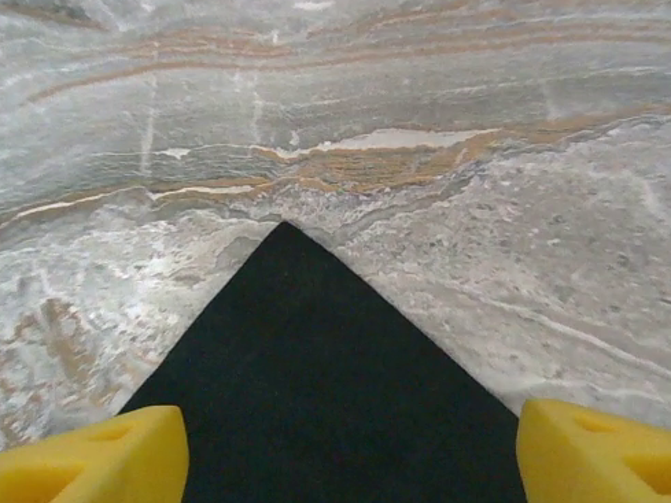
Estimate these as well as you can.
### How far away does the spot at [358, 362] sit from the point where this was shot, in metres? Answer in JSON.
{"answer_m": 0.161}

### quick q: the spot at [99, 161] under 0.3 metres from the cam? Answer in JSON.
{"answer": true}

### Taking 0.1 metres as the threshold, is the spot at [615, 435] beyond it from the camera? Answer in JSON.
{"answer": false}

